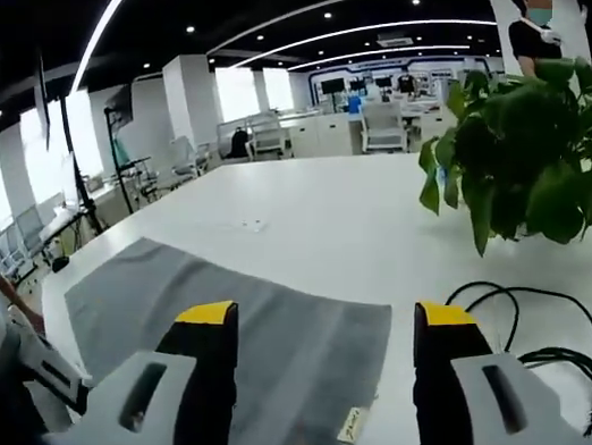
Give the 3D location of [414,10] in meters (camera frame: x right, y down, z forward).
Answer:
(2.217, -4.085, 2.838)

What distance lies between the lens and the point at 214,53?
4407 mm

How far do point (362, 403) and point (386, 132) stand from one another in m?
2.628

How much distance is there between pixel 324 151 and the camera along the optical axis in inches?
110.05

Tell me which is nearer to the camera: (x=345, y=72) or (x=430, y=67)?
(x=430, y=67)

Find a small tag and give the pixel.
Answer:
(348, 423)

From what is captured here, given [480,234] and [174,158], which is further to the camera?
[174,158]

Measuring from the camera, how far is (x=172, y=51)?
135.86 inches

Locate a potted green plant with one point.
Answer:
(527, 160)

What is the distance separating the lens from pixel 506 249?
0.929 ft

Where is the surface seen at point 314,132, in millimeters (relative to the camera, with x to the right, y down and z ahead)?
(218, -1095, 2769)

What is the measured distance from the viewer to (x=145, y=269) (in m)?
0.473

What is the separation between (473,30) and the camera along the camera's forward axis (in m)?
2.848

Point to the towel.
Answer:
[238,319]

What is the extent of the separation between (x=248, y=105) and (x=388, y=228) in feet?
20.432

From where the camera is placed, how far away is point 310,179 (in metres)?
0.802

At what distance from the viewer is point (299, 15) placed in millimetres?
3275

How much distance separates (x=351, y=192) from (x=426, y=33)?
20.604 feet

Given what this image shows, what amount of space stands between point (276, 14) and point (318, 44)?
2.259 metres

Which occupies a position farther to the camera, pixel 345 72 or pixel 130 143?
pixel 345 72
